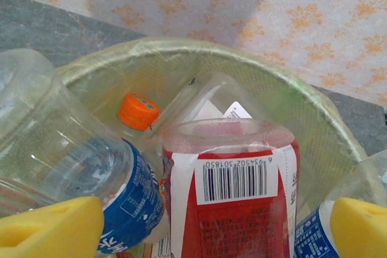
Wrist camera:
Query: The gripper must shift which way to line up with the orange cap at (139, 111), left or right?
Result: The orange cap at (139, 111)? left.
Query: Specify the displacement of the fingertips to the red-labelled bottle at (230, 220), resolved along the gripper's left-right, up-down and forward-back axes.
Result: 0.5 cm right, 1.3 cm down and 0.7 cm forward.
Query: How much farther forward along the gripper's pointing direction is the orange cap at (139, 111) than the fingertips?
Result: Close to 11.9 cm.
